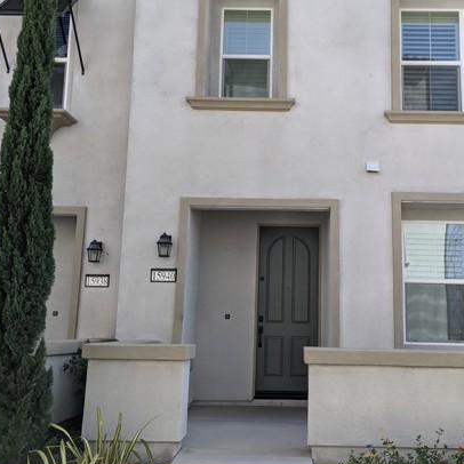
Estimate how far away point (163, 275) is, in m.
7.323
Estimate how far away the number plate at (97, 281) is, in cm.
796.9
